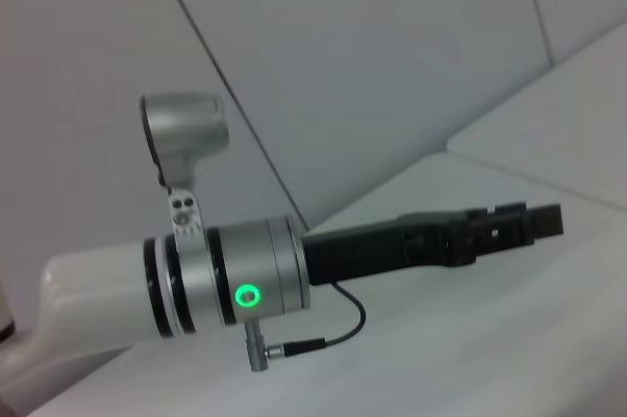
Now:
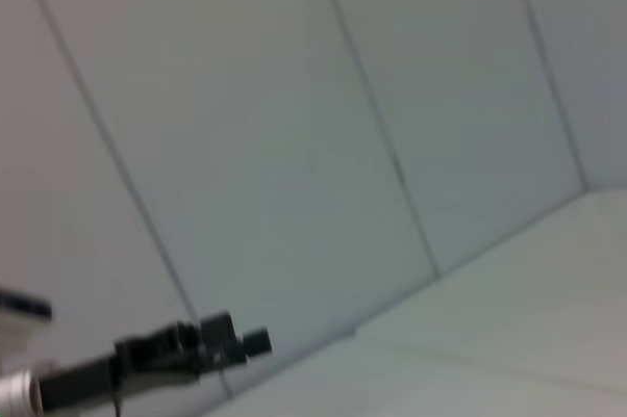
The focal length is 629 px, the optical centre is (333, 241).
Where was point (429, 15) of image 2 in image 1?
out of view
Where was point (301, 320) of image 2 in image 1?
[382, 132]
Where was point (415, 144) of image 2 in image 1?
out of view
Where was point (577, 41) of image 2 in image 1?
out of view
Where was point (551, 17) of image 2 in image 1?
out of view
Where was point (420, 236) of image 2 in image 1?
[533, 12]
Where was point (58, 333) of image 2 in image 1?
[104, 166]
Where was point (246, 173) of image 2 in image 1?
out of view
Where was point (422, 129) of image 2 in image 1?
out of view
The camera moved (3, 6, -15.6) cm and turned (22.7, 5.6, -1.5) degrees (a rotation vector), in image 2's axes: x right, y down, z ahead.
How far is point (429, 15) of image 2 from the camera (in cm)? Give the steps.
Same point in image 1: out of view, so can't triangulate
Depth ≈ 100.7 cm
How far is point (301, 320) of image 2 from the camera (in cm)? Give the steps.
Same point in image 1: (382, 132)
Lens distortion: small
Without the rotation = (382, 132) rotated by (-22.7, -5.6, 1.5) degrees = (319, 385)
Parallax in y = 385 - 320 = 65 px
Pixels from centre = 385 - 241 = 144 px
Depth = (focal length × move down - pixels from centre × move ahead) / parallax = (629 × 6 - 144 × (-15.6)) / 65 = (3774 - (-2246.4)) / 65 = 6020.4 / 65 = 92.6 cm
